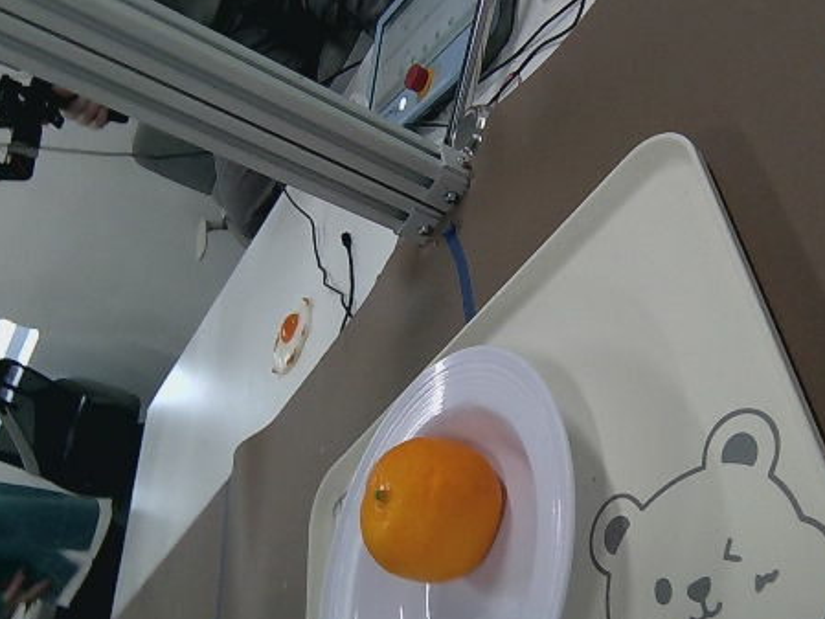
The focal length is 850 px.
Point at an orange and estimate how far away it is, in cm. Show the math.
Position in the image: (434, 496)
Opposite edges: (414, 579), (449, 439)
Span in the image = √((449 - 414)² + (579 - 439)²) = 144 px
True span ≈ 7.2 cm
Depth = focal length × true span / span in the image = 850 × 7.2 / 144 = 42.5 cm
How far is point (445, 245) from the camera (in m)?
0.582
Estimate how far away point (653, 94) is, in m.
0.441
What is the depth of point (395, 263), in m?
0.639
